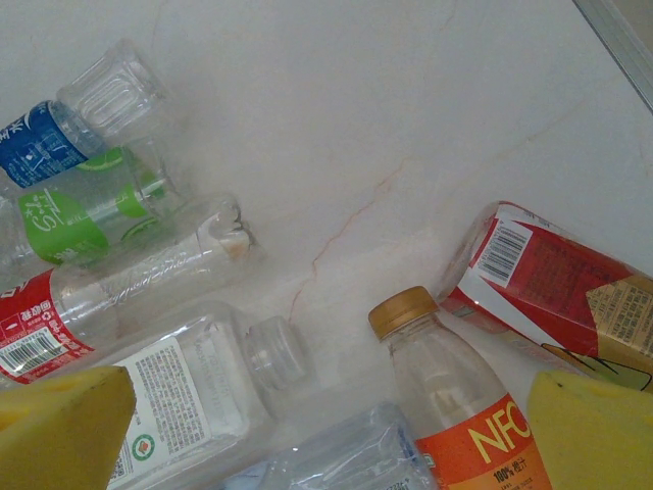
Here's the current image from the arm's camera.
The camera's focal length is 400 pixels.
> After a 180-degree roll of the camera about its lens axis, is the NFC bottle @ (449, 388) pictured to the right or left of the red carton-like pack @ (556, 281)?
Right
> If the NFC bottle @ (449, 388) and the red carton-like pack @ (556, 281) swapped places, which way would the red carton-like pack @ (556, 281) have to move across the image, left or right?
Left
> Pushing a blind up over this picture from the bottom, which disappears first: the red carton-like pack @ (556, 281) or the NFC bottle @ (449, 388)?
The NFC bottle
